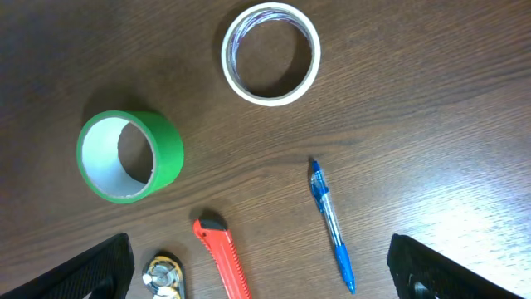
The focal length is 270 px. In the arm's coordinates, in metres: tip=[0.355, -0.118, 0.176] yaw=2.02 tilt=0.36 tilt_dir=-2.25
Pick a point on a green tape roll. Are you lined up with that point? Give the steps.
Green tape roll: at (108, 178)
Going straight down, the gripper lands at: (292, 163)
Offset right in the picture ≈ -0.190 m
Offset up in the picture ≈ -0.018 m
Picture right, in the arm's axes = (cos(yaw), sin(yaw)) = (cos(2.02), sin(2.02)) = (-0.434, 0.901)
Picture up, in the arm's axes = (-sin(yaw), cos(yaw)) = (-0.901, -0.434)
Move = offset right × picture right + offset up × picture up = -0.190 × (-0.434, 0.901) + (-0.018) × (-0.901, -0.434) = (0.099, -0.163) m
Goal = tip + move = (0.355, -0.118) + (0.099, -0.163) = (0.454, -0.281) m
Distance to move = √(0.099² + (-0.163)²) = 0.191 m
Lined up (within 0.02 m)? 0.191 ≥ 0.02, so no
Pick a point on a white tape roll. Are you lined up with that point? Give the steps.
White tape roll: at (266, 12)
Going straight down, the gripper lands at: (292, 163)
Offset right in the picture ≈ -0.024 m
Offset up in the picture ≈ 0.143 m
Picture right, in the arm's axes = (cos(yaw), sin(yaw)) = (cos(2.02), sin(2.02)) = (-0.434, 0.901)
Picture up, in the arm's axes = (-sin(yaw), cos(yaw)) = (-0.901, -0.434)
Move = offset right × picture right + offset up × picture up = -0.024 × (-0.434, 0.901) + 0.143 × (-0.901, -0.434) = (-0.118, -0.084) m
Goal = tip + move = (0.355, -0.118) + (-0.118, -0.084) = (0.237, -0.202) m
Distance to move = √((-0.118)² + (-0.084)²) = 0.145 m
Lined up (within 0.02 m)? 0.145 ≥ 0.02, so no
